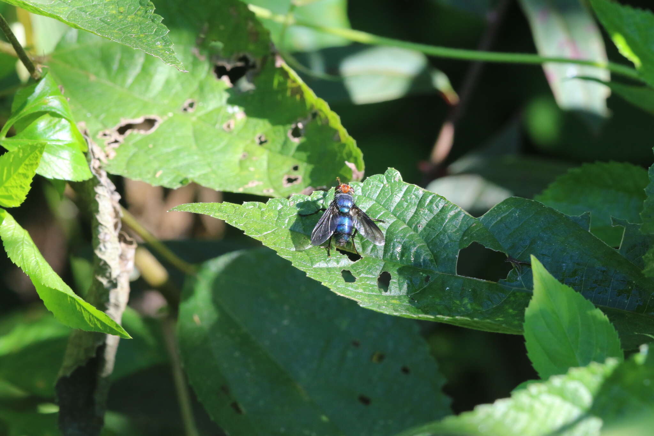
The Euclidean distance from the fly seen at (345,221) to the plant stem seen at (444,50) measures 2.3 in.
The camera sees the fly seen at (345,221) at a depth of 6.3 in.
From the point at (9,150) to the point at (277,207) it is 1.9 in.
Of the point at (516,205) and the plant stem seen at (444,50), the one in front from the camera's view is the point at (516,205).
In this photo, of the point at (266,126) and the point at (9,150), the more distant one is the point at (266,126).
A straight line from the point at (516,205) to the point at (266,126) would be 2.1 in long.
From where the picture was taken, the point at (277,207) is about 5.8 in away.
